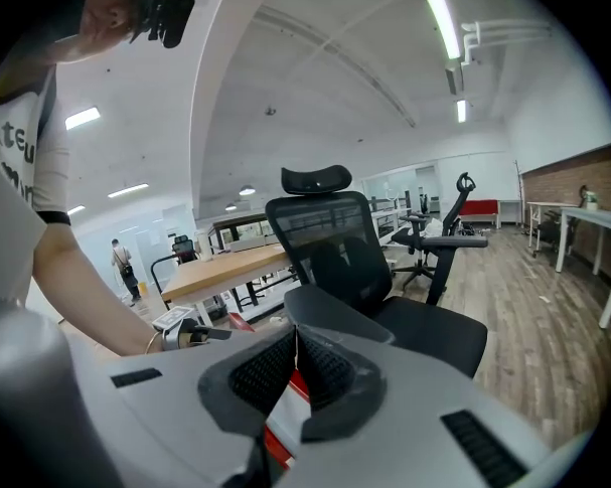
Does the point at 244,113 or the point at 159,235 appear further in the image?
the point at 159,235

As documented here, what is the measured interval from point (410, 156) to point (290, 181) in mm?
5990

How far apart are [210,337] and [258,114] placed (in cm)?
399.4

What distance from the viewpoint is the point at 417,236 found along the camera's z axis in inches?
48.84

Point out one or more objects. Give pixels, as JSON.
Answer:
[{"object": "red strip", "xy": [277, 449]}]

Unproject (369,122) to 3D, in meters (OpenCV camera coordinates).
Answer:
(1.914, -3.570, 3.646)

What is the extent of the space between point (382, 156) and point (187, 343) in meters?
6.889

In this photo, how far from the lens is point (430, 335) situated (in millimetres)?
373

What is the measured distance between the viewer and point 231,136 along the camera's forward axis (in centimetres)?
306.2

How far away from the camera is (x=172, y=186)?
11.835 ft

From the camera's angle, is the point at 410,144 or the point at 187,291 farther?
the point at 410,144

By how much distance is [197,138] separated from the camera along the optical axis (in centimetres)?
140.4

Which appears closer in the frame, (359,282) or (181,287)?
(181,287)

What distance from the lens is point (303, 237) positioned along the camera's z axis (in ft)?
2.009

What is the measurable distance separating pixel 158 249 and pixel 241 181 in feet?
12.756

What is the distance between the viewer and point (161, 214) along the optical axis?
4095 mm

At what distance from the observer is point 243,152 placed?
3904 millimetres

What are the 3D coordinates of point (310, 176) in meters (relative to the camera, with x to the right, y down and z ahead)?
(0.026, -0.319, 0.689)
